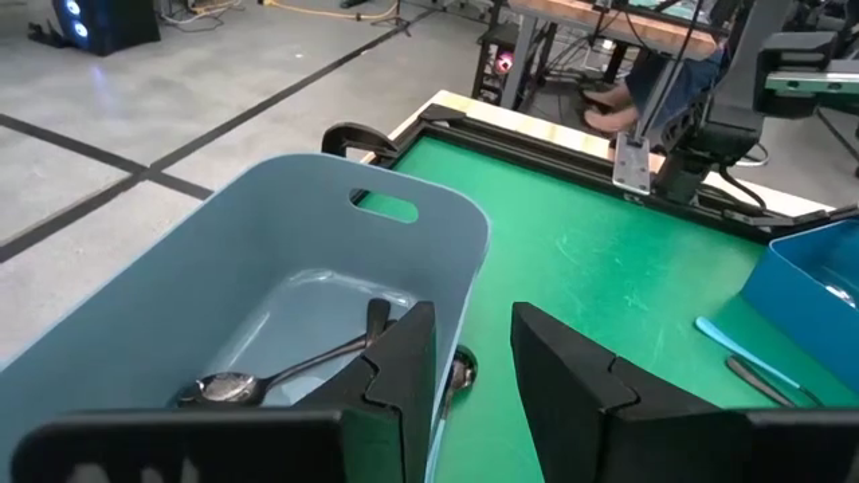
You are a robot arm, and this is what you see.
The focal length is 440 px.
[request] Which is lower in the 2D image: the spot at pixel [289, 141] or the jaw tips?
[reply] the jaw tips
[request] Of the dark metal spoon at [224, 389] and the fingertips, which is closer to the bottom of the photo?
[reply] the dark metal spoon at [224, 389]
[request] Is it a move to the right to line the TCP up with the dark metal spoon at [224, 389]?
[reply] no
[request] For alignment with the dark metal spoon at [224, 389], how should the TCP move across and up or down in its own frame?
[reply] 0.150 meters left, then 0.133 meters down
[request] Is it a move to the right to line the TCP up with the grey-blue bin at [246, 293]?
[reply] no
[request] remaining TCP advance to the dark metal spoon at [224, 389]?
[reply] 0.140 meters
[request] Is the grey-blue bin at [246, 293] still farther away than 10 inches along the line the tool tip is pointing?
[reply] no
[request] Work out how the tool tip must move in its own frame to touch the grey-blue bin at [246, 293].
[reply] 0.159 meters left, then 0.096 meters down, then 0.210 meters forward
